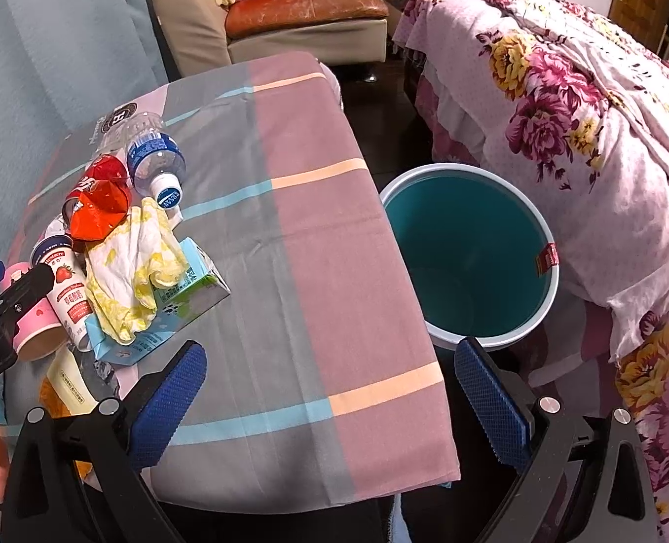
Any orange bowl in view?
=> Nope.
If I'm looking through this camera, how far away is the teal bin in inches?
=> 18.0
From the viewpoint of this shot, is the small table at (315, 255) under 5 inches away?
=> Nope.
